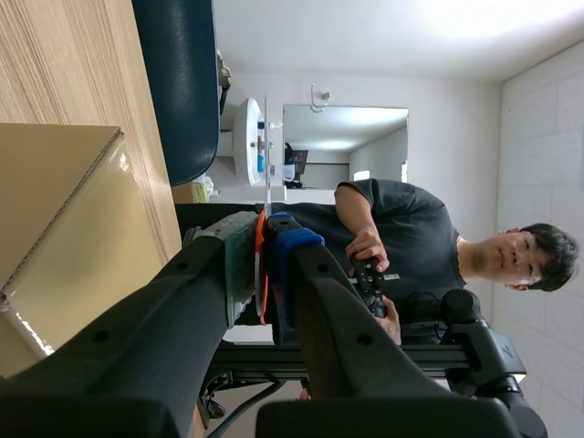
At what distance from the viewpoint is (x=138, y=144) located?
1.416ft

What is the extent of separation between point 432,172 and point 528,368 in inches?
55.77

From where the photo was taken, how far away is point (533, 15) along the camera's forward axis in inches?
65.92

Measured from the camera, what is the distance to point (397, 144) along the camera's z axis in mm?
2671

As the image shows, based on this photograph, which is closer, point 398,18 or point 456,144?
point 398,18

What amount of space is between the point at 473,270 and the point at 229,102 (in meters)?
1.997

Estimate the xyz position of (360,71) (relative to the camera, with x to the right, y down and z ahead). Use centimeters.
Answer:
(43.0, -98.4, 241.7)

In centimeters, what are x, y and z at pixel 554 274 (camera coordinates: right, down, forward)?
(66.7, 15.0, 91.6)

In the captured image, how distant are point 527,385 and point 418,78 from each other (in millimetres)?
2155

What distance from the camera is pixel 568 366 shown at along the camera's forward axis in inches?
76.73

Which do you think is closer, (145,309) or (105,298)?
(145,309)

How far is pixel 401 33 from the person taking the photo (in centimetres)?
188.5

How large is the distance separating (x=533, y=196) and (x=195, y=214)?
2.108 m

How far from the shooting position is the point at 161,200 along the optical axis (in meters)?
0.524

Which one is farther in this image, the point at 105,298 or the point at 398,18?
the point at 398,18

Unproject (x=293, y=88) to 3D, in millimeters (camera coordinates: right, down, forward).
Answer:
(-29, -892, 2496)

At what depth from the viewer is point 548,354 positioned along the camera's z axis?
82.15 inches

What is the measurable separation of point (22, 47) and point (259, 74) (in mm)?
2411

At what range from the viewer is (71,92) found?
29.3 cm

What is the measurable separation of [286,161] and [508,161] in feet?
5.163

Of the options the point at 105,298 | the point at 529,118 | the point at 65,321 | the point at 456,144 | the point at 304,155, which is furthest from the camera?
the point at 304,155

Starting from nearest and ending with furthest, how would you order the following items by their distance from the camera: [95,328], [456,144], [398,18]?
[95,328], [398,18], [456,144]

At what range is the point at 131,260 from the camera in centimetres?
16.9
